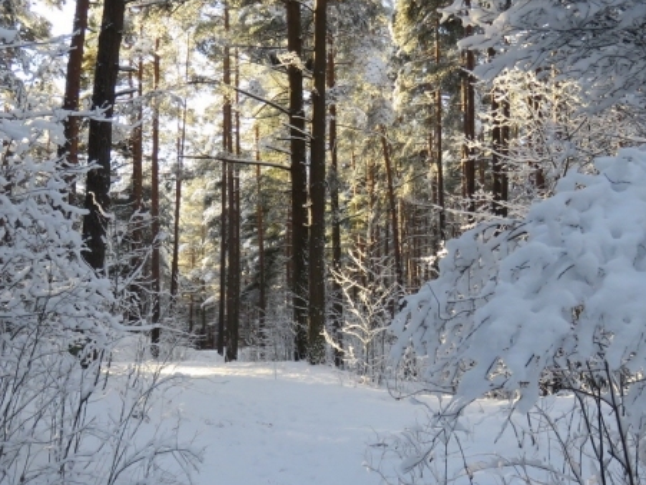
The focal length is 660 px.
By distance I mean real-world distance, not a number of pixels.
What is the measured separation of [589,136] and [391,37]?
48.1 feet

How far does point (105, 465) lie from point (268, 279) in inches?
989

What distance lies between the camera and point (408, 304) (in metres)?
1.93

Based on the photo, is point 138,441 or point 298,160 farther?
point 298,160

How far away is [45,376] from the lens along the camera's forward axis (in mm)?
3946

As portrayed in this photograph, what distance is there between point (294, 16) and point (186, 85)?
3.29 meters

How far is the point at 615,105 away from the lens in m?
3.13

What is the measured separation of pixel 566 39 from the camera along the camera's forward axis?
292cm

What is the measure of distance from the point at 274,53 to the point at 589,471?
12071 millimetres

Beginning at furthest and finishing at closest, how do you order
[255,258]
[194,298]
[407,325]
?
[194,298] > [255,258] > [407,325]

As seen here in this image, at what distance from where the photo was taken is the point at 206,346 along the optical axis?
3791 centimetres

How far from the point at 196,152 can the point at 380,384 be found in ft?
43.1

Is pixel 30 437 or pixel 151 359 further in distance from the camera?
pixel 151 359

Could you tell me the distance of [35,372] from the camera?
149 inches

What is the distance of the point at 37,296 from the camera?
353 cm

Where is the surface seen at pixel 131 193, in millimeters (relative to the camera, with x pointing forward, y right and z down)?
(22454, -6338, -1617)

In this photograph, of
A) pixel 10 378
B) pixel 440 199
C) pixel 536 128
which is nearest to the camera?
pixel 10 378

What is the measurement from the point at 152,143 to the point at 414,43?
30.3 feet

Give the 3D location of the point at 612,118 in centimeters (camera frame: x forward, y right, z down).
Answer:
(377, 171, -74)

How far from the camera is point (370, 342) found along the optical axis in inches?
422

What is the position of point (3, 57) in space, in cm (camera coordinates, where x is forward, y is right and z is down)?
(542, -251, -146)

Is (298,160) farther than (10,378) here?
Yes

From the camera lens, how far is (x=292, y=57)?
11.7 m
